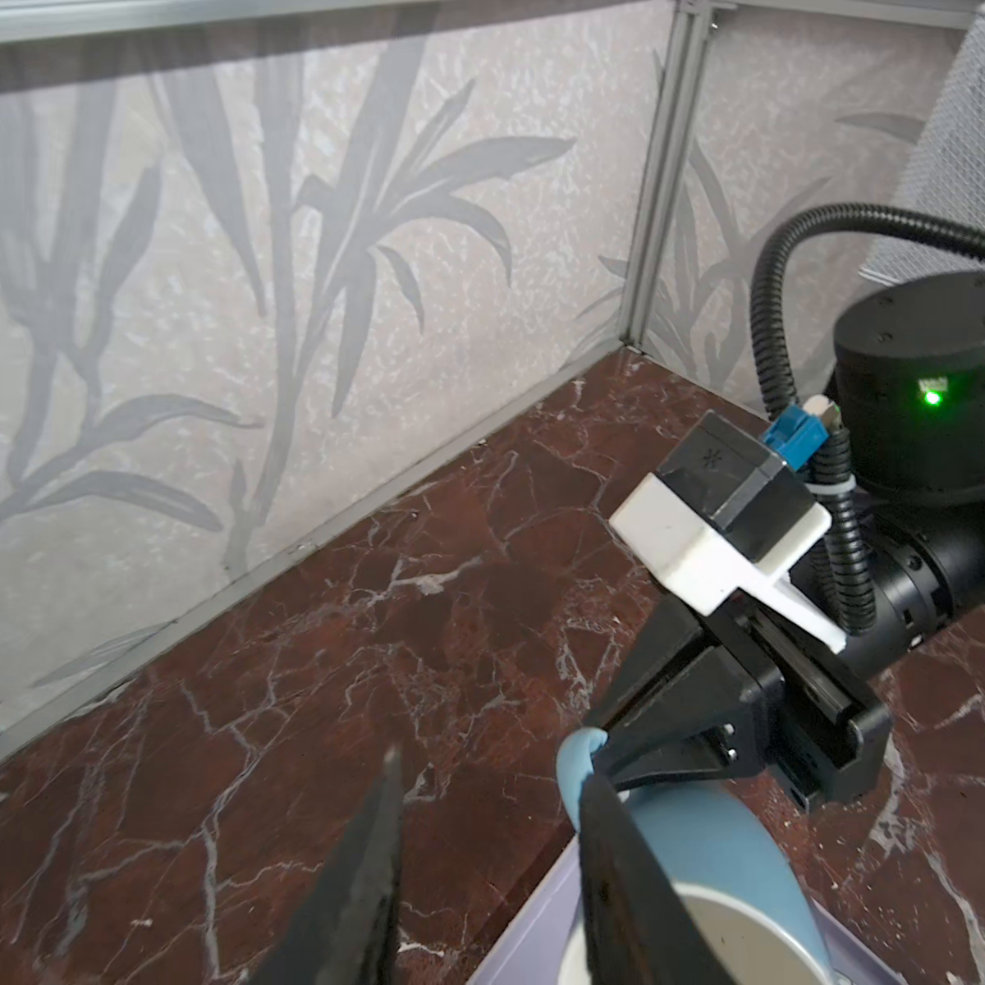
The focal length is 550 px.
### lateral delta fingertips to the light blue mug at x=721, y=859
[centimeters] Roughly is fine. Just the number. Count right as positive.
7

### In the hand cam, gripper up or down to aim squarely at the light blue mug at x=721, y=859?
down

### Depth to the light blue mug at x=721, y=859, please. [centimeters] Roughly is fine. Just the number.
17

